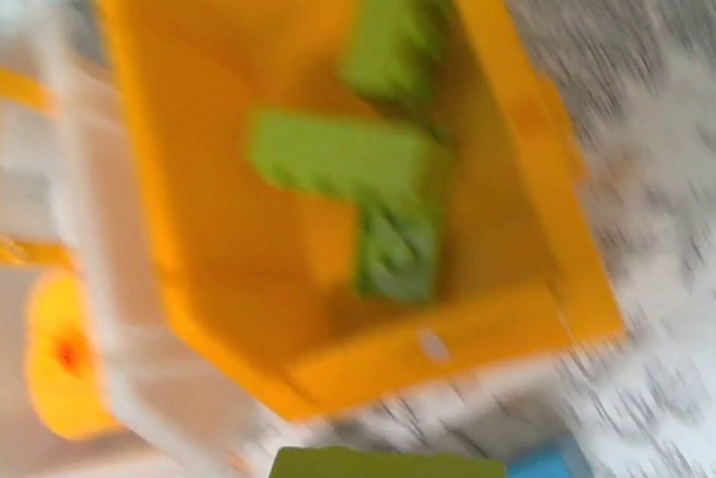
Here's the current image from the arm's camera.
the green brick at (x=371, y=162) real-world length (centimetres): 6.6
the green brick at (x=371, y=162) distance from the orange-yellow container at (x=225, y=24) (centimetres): 9.9
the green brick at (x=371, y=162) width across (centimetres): 2.4
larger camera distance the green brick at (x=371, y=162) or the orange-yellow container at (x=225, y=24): orange-yellow container
